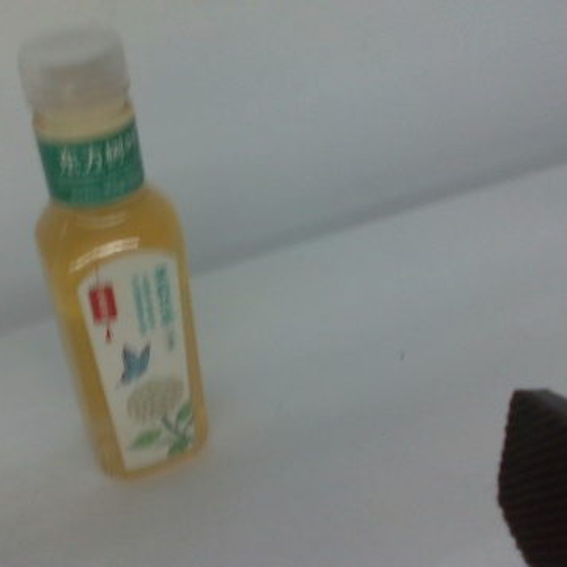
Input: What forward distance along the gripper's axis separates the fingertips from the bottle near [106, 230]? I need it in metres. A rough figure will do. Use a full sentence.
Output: The bottle near [106, 230] lies ahead of the gripper tips, along the gripper axis, by 0.18 meters.
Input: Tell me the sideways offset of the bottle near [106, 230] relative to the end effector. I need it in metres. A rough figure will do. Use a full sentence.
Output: Measured left/right from the fingertips, the bottle near [106, 230] sits 0.04 meters left.
